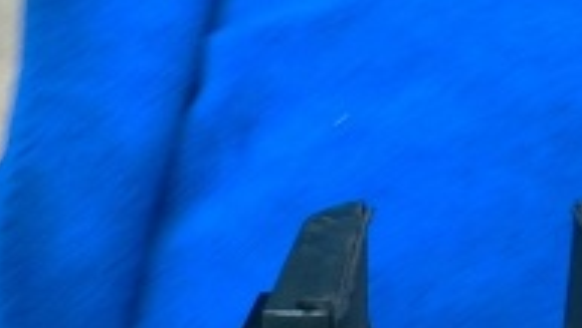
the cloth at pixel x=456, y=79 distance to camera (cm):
21.1
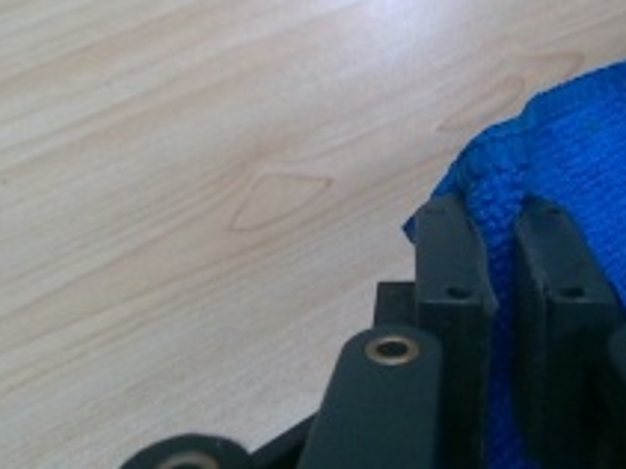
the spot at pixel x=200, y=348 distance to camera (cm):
16.3
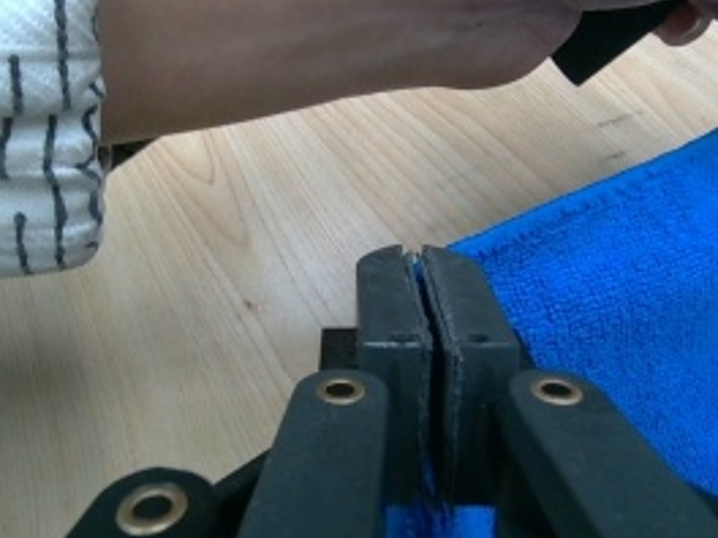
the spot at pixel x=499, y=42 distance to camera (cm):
14.4
